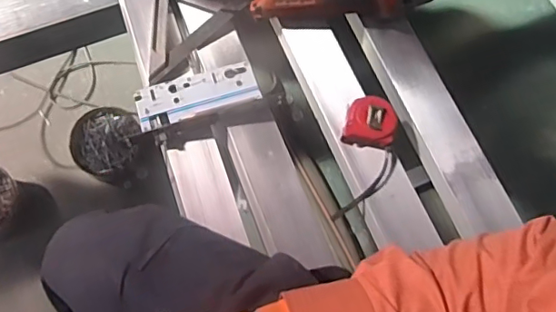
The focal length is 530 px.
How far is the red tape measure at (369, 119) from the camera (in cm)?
73.0
